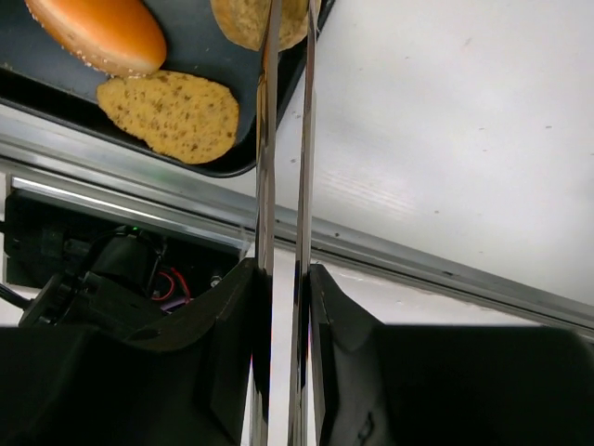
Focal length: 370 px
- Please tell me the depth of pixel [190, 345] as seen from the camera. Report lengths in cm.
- 6.2 centimeters.
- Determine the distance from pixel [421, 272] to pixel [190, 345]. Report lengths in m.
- 0.382 meters.
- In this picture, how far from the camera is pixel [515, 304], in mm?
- 460 millimeters.
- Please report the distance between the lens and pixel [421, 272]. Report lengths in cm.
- 40.9 centimeters.
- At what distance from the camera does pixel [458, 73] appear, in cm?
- 28.8 centimeters.
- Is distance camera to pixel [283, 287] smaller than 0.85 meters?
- Yes.
